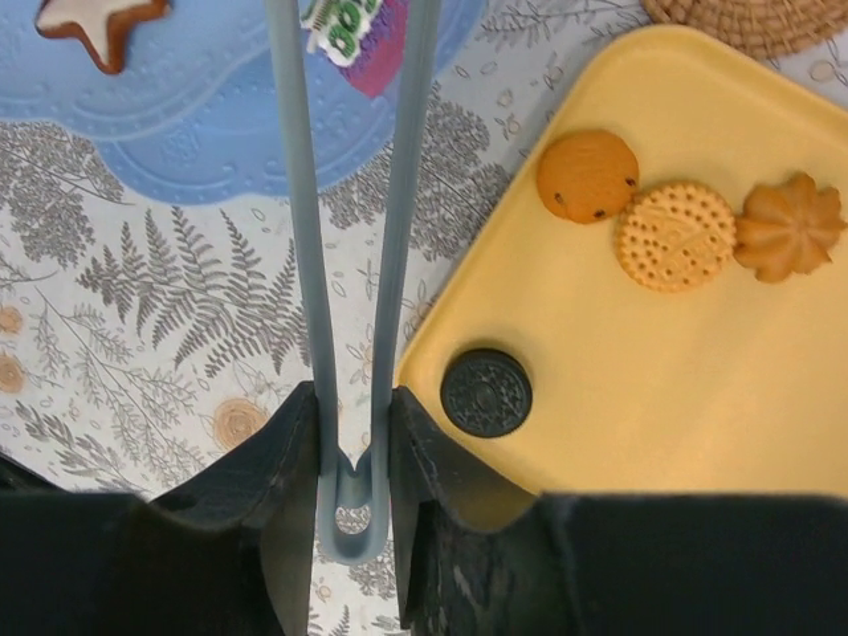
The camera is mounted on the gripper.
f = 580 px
fingertips to the woven coaster near <751, 32> (cm):
23.0
